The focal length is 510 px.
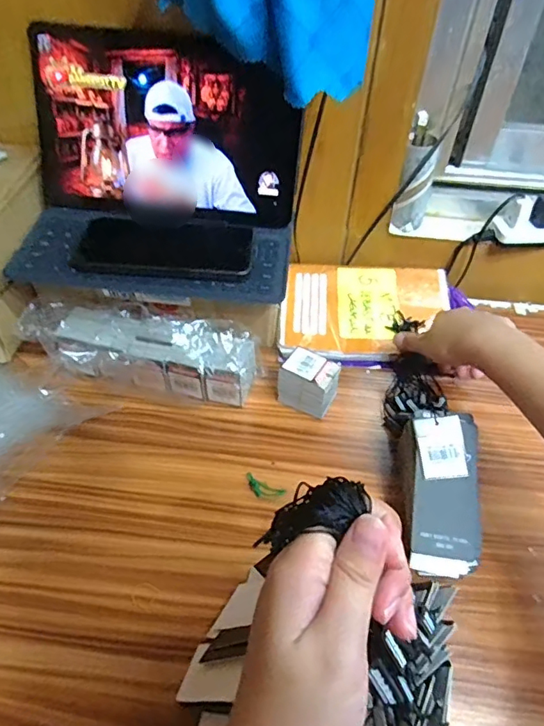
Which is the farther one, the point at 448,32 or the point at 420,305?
the point at 420,305

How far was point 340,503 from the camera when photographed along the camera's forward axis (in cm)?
20.8

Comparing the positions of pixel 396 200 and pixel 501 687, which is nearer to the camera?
pixel 501 687

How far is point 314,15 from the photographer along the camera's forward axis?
35.5 centimetres

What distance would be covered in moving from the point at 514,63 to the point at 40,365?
0.60 meters

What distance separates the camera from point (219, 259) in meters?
0.50

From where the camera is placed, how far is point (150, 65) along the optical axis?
48.8cm

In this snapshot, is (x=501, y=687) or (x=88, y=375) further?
(x=88, y=375)

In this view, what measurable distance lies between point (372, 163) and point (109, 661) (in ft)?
1.74

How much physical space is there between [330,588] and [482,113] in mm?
583

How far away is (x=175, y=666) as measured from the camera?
1.222 feet

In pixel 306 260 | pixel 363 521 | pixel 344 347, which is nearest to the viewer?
pixel 363 521

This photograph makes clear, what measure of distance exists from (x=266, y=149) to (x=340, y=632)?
459 mm

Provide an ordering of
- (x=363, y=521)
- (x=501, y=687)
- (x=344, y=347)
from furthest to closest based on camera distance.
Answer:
1. (x=344, y=347)
2. (x=501, y=687)
3. (x=363, y=521)

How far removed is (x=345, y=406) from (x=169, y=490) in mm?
198

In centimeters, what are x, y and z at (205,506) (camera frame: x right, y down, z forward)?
(-5.9, 12.7, 45.3)

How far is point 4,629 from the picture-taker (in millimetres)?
385

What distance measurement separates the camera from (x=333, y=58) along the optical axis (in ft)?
1.23

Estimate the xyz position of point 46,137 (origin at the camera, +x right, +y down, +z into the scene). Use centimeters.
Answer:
(-23.4, -23.4, 53.0)

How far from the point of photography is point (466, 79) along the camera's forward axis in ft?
1.78

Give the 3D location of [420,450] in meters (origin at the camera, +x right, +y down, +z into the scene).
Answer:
(0.123, 0.072, 0.422)

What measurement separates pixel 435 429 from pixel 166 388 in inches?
10.53

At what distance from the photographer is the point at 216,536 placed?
17.14 inches
